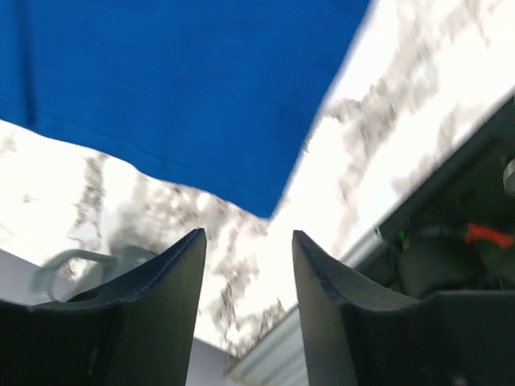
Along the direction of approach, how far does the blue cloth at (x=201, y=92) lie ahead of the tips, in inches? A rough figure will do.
5

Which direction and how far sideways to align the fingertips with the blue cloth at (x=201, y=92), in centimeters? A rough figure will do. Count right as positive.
-3

